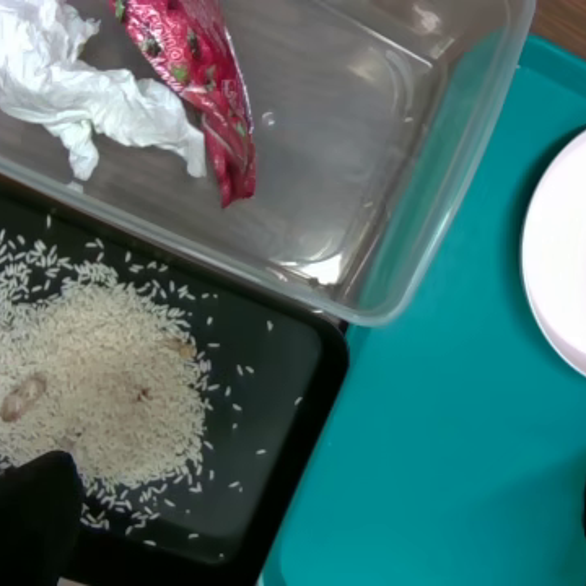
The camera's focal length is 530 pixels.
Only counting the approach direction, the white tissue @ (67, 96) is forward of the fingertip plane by 0.216 metres.
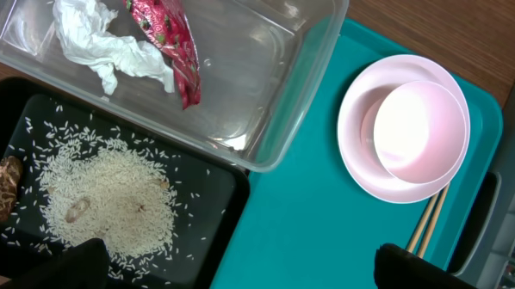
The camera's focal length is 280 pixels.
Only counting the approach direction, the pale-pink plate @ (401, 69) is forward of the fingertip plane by 0.293 metres.
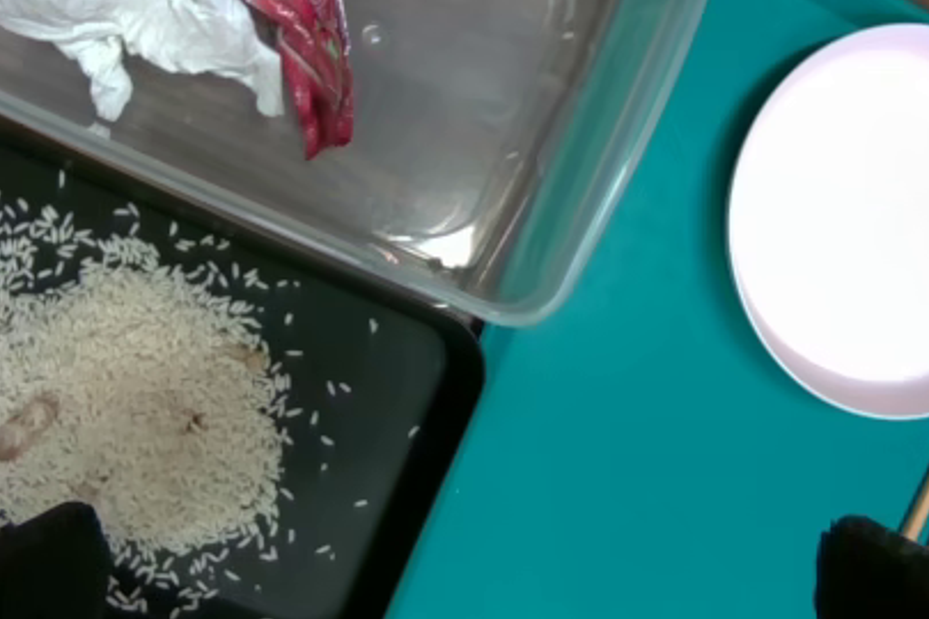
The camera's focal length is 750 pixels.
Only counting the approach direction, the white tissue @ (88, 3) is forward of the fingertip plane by 0.217 metres.
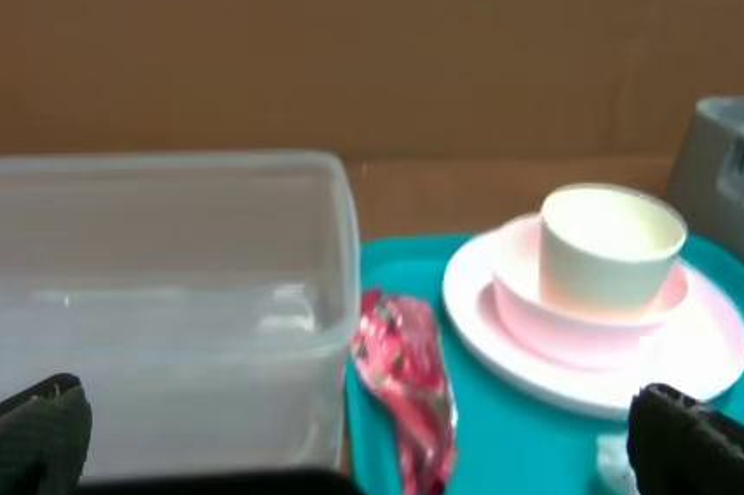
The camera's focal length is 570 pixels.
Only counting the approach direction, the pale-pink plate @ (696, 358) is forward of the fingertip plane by 0.182 metres.
